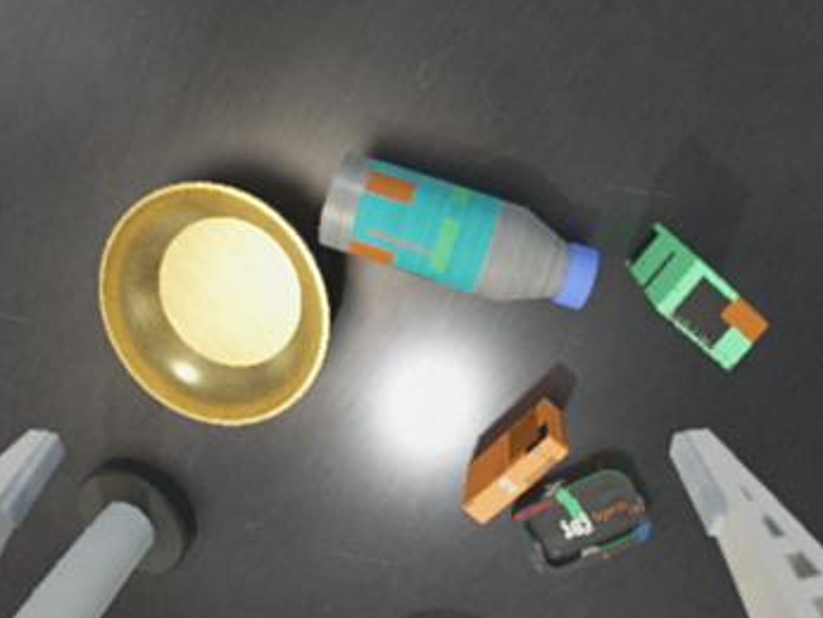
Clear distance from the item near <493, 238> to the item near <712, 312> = 21mm
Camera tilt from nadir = 20°
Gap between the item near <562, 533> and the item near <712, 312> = 97mm
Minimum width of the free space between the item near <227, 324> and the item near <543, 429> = 105mm
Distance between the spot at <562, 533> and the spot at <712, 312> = 188mm
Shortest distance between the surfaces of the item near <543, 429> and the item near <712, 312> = 86mm
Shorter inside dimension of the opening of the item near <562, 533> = 45mm
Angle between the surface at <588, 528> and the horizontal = 0°
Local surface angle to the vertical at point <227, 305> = 90°
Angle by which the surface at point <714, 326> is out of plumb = 90°
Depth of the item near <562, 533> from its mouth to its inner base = 8mm
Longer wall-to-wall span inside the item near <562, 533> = 61mm
